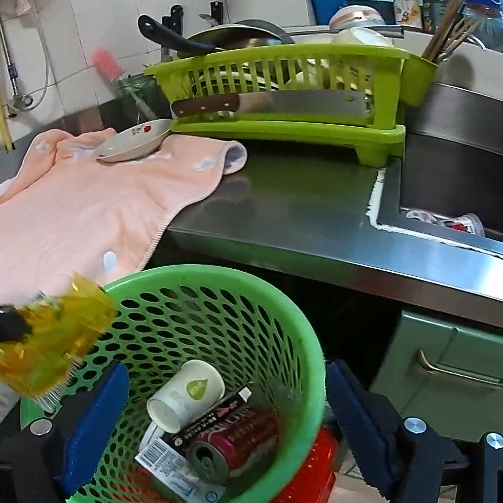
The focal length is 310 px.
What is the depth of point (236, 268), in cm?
33.2
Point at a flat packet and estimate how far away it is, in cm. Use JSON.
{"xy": [175, 470], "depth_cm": 30.6}
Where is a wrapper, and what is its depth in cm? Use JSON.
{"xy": [48, 344], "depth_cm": 16.9}
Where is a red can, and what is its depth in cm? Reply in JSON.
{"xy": [231, 445], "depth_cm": 28.9}
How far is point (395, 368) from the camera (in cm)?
31.0
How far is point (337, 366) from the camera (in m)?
0.11
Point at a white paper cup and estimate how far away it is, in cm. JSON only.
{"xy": [185, 394], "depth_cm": 34.6}
